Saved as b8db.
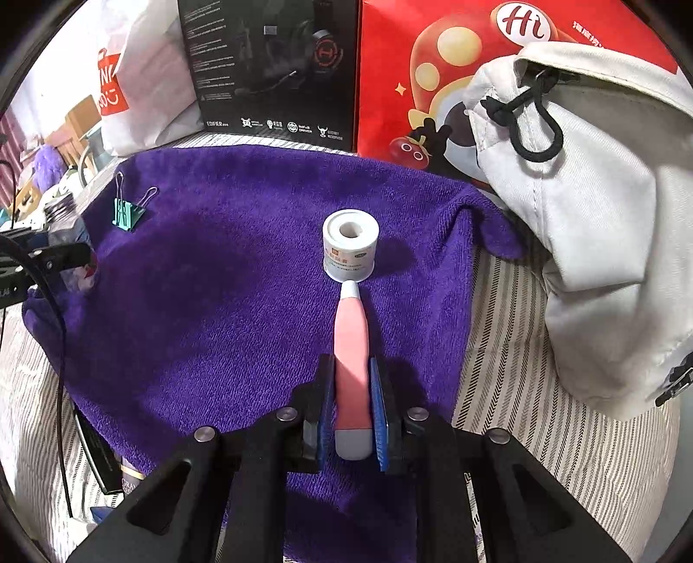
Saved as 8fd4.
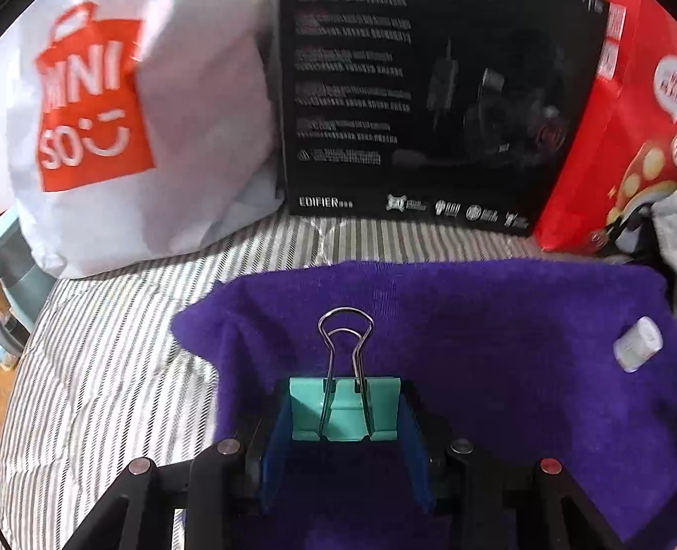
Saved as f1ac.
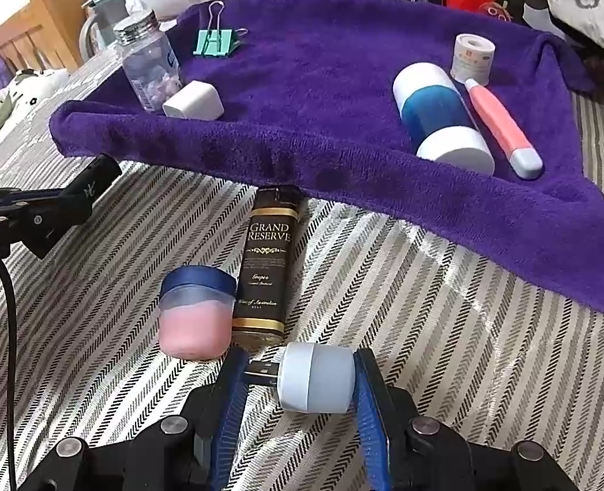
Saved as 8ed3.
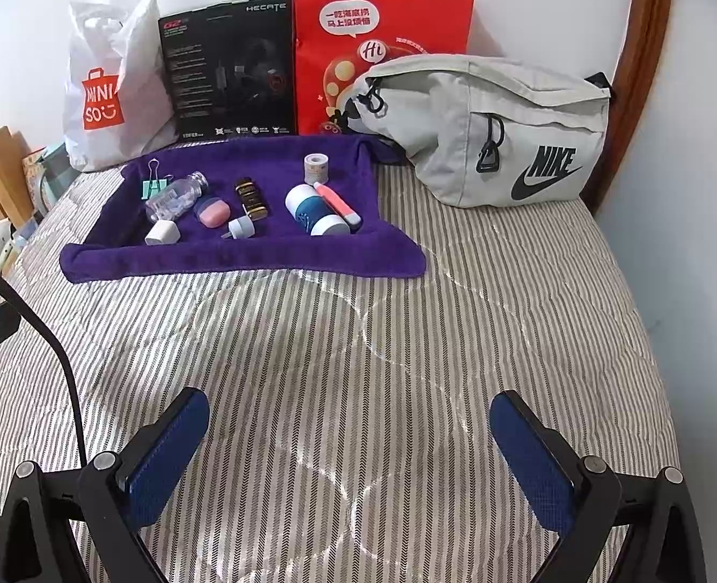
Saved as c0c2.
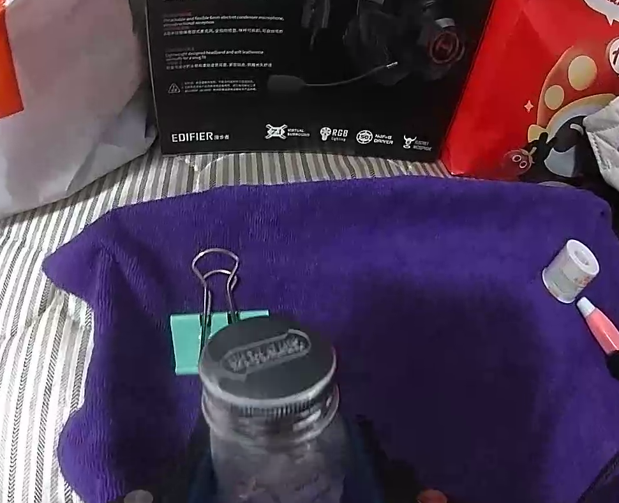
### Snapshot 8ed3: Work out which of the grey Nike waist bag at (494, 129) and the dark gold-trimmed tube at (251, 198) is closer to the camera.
The grey Nike waist bag, by the look of it.

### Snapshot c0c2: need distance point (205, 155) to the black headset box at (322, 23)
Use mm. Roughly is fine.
My estimate is 123 mm.

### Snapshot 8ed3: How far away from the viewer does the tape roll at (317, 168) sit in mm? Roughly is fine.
That's 371 mm.

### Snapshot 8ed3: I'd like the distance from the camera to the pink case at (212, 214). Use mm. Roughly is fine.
Close to 328 mm.

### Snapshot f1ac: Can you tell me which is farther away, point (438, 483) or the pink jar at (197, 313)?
The more distant is the pink jar at (197, 313).

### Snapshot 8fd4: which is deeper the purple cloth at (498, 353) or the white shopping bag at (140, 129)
The purple cloth sits farther back.

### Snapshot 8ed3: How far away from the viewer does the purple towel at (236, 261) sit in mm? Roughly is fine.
Roughly 293 mm.

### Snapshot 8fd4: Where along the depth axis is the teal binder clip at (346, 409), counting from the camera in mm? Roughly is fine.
Somewhere near 106 mm.

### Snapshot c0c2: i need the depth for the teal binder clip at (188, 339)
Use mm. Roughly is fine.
I'd estimate 152 mm.

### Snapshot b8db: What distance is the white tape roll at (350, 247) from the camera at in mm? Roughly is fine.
The white tape roll at (350, 247) sits about 127 mm away.

